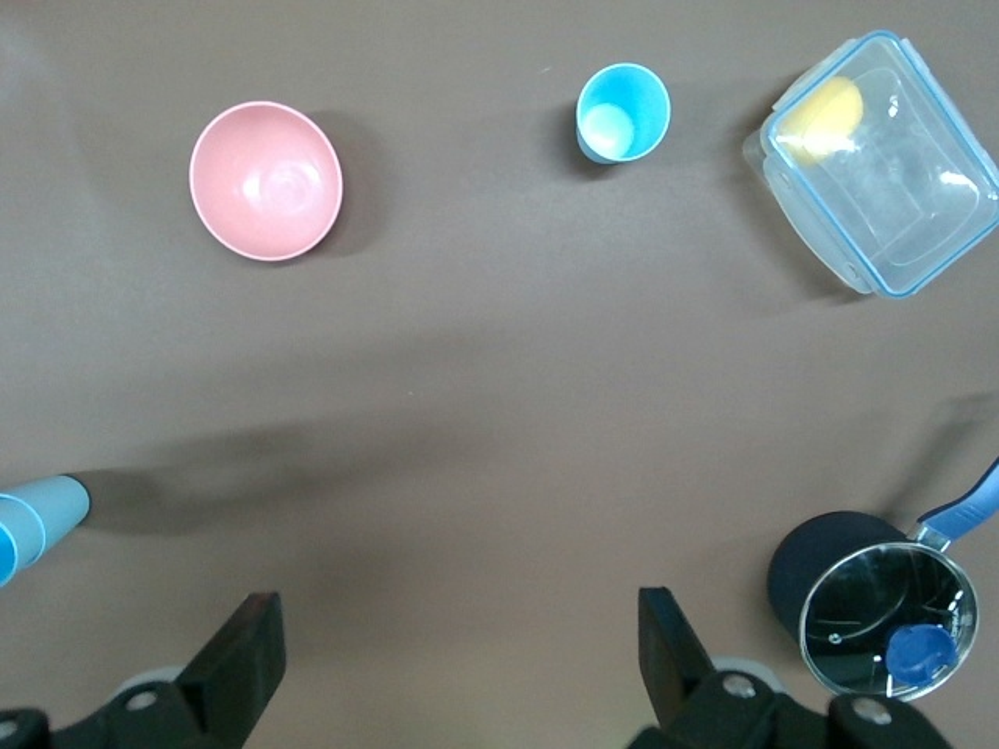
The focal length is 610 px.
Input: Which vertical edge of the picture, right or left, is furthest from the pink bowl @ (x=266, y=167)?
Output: right
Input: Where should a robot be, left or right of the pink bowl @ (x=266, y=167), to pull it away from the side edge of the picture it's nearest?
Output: right
